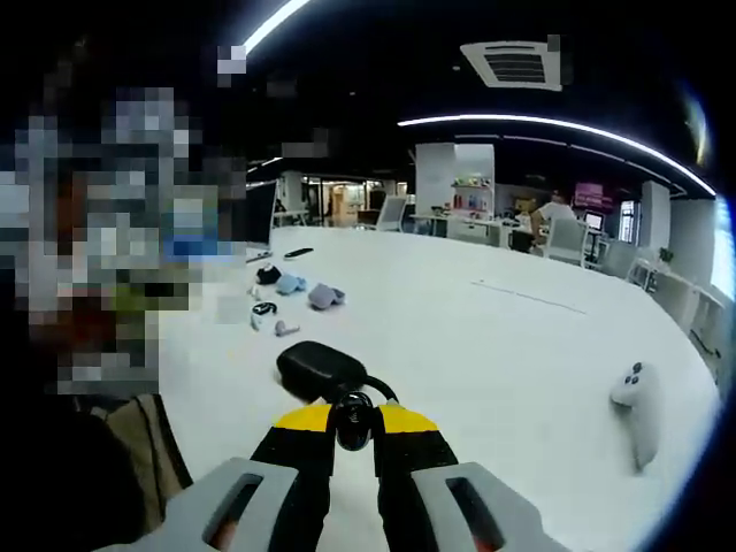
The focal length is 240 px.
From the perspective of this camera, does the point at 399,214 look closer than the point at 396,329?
No

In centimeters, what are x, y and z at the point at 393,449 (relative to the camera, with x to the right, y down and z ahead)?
(1.2, 5.3, 6.8)

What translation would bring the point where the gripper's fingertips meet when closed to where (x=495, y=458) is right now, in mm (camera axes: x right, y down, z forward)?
(94, 74, 5)

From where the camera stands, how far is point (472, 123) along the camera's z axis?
133.70 inches

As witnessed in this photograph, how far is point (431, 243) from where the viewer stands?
3.269 ft

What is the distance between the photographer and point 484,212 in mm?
3360

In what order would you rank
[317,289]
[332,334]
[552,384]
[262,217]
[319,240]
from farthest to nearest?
[319,240]
[262,217]
[317,289]
[332,334]
[552,384]

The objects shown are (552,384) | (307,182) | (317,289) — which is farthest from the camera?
(307,182)

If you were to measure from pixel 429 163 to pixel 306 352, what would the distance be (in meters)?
5.348

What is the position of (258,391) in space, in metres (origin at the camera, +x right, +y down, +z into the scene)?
(-0.101, 0.101, 0.214)

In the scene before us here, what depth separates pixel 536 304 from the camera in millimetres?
394

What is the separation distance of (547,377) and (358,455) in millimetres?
227

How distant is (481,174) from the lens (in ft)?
10.679

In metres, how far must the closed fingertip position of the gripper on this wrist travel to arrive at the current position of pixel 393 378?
0.117

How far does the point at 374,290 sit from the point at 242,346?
27.2cm

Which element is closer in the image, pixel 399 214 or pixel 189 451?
pixel 189 451

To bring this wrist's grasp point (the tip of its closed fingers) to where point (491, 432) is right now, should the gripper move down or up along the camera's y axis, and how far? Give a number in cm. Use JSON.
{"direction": "down", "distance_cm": 6.5}

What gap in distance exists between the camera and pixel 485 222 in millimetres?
2865

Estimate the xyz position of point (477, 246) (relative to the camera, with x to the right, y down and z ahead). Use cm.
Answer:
(51.8, -19.3, 95.7)

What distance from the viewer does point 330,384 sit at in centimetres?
19.8

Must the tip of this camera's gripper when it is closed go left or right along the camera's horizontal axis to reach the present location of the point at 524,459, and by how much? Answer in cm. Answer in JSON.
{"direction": "right", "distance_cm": 12.0}

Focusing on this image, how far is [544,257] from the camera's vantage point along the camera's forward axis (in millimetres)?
1858

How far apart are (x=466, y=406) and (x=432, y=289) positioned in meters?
0.309

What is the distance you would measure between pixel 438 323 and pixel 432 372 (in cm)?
11.3

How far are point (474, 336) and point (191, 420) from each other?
13.79 inches

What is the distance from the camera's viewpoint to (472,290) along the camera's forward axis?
0.468 meters

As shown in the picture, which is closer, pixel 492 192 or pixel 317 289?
pixel 317 289
